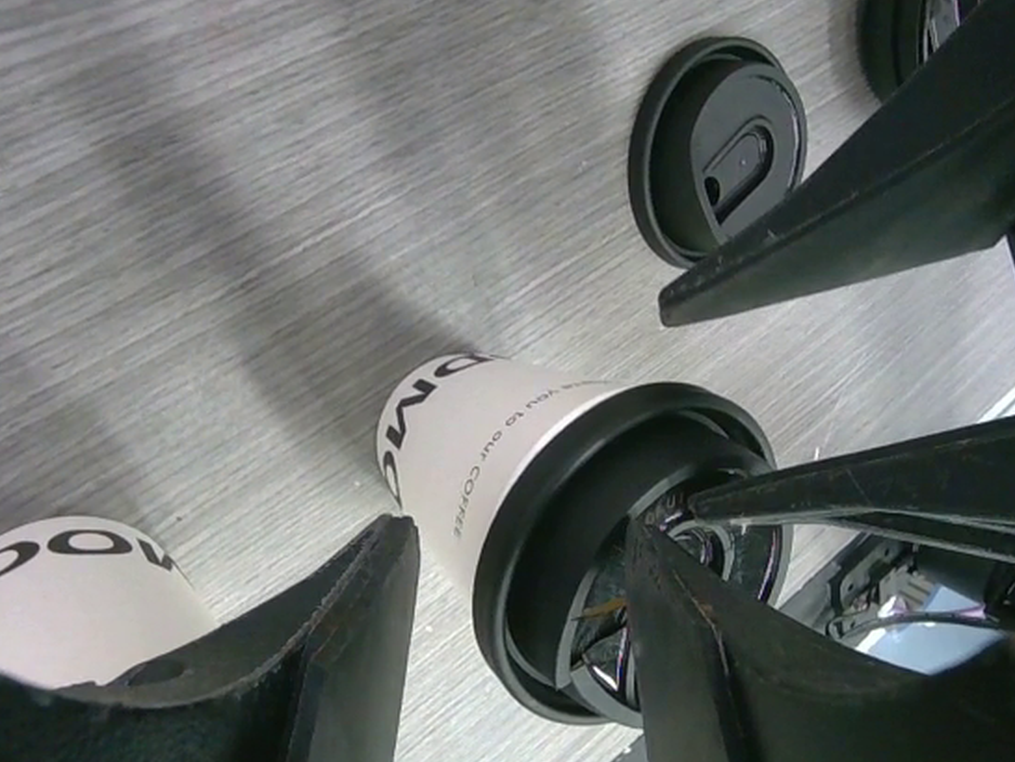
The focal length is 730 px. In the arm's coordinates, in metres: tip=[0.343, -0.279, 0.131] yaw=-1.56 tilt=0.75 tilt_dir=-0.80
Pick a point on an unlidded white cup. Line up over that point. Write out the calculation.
Unlidded white cup: at (69, 601)
Spot straight below the gripper: (322, 388)
Error right in the picture ≈ -0.079 m
Error up in the picture ≈ -0.020 m
Picture right, in the arm's axes = (cos(yaw), sin(yaw)) = (cos(-1.56), sin(-1.56)) = (0.011, -1.000)
Picture up, in the arm's axes = (-sin(yaw), cos(yaw)) = (1.000, 0.011)
Move = error right × picture right + error up × picture up = -0.079 × (0.011, -1.000) + (-0.020) × (1.000, 0.011) = (-0.021, 0.079) m
Target = tip + move = (0.343, -0.279) + (-0.021, 0.079) = (0.322, -0.200) m
Distance to move = √((-0.021)² + 0.079²) = 0.082 m
Lined up to begin with (within 0.02 m)? 0.082 ≥ 0.02, so no
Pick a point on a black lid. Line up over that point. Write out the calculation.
Black lid: at (716, 149)
Spot straight below the gripper: (322, 388)
Error right in the picture ≈ 0.152 m
Error up in the picture ≈ 0.073 m
Picture right, in the arm's axes = (cos(yaw), sin(yaw)) = (cos(-1.56), sin(-1.56)) = (0.011, -1.000)
Picture up, in the arm's axes = (-sin(yaw), cos(yaw)) = (1.000, 0.011)
Move = error right × picture right + error up × picture up = 0.152 × (0.011, -1.000) + 0.073 × (1.000, 0.011) = (0.075, -0.151) m
Target = tip + move = (0.343, -0.279) + (0.075, -0.151) = (0.418, -0.430) m
Distance to move = √(0.075² + (-0.151)²) = 0.169 m
Lined up to begin with (within 0.02 m)? 0.169 ≥ 0.02, so no
